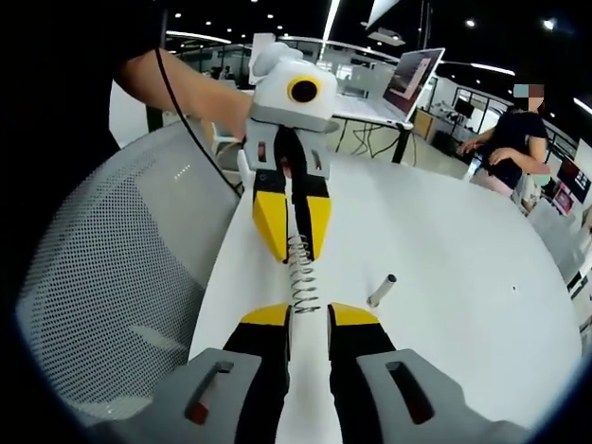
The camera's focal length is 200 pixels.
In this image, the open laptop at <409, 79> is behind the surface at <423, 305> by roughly 188 mm.
